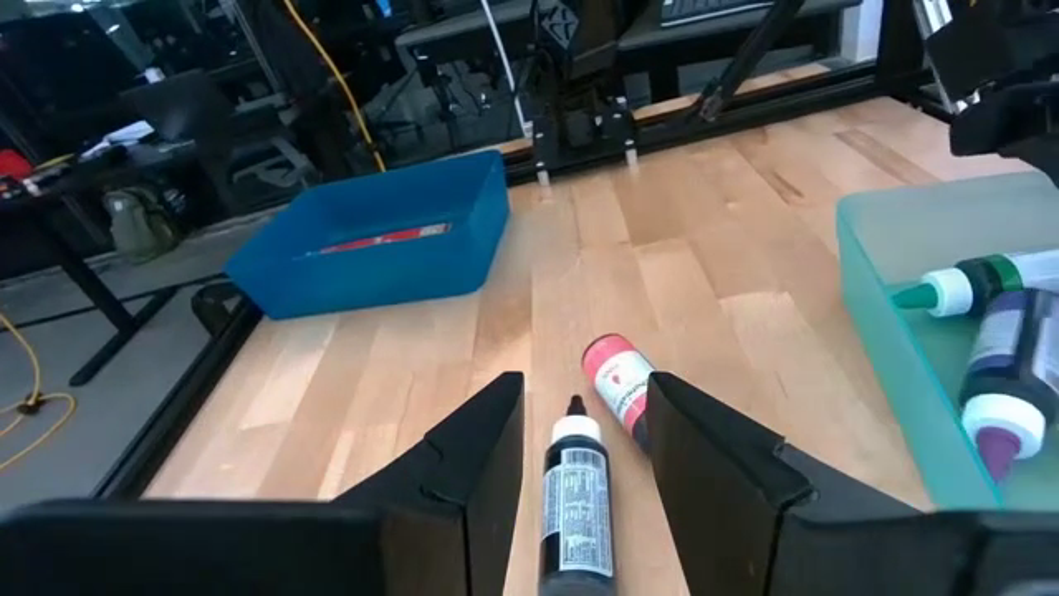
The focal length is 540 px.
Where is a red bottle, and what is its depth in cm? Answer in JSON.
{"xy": [614, 381], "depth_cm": 31.3}
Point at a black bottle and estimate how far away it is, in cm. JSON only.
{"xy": [575, 494], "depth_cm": 25.4}
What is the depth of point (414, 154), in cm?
348.6
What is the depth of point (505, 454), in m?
0.078
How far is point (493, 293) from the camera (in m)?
0.478
